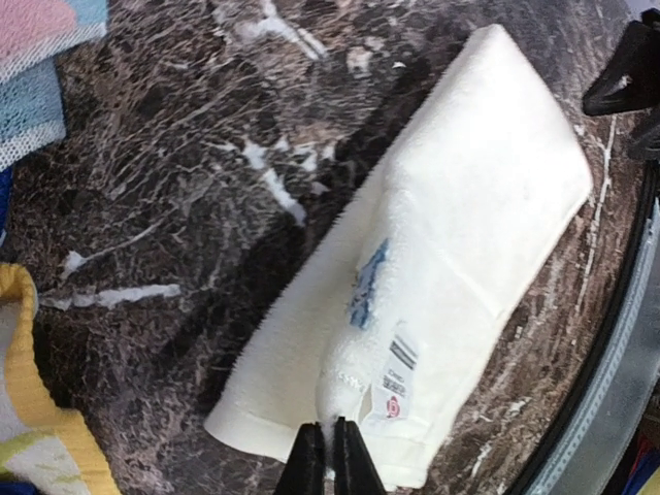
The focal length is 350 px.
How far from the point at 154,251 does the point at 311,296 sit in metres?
0.061

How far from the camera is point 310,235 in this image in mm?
142

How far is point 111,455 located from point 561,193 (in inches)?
10.83

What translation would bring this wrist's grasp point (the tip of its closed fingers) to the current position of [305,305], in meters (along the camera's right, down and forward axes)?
(-0.008, -0.032, 0.040)

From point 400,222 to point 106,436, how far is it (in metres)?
0.146

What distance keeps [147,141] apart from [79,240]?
1.70 inches

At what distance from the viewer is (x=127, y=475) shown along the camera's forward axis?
11.5 centimetres

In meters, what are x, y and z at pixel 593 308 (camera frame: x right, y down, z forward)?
(0.261, 0.058, 0.266)

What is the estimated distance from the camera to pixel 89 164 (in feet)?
0.343

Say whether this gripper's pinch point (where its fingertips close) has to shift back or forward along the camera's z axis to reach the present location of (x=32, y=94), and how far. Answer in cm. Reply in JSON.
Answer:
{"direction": "back", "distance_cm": 1.9}

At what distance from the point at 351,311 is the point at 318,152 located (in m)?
0.068

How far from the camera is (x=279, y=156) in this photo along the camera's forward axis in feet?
0.439

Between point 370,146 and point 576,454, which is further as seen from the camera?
point 576,454

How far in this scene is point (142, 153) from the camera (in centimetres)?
11.2

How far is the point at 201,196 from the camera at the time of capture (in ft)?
0.403

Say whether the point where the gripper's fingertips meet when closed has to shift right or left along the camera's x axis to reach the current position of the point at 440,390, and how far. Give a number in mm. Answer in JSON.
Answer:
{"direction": "right", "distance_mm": 59}

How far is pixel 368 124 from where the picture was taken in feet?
0.487

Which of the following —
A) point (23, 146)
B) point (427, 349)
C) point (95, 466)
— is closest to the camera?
point (23, 146)

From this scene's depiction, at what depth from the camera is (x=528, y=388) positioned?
8.85 inches

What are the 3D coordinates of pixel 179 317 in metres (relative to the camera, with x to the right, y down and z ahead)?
(-0.052, 0.025, 0.123)

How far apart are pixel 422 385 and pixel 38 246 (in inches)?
6.80

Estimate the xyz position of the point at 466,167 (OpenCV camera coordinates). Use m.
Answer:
(0.067, -0.037, 0.151)

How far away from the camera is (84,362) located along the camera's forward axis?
0.108 m

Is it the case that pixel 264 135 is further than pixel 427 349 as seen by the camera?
No

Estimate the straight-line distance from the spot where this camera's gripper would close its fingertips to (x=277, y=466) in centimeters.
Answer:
7.5

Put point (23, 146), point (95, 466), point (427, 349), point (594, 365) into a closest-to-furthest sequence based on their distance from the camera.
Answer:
point (23, 146) → point (95, 466) → point (427, 349) → point (594, 365)
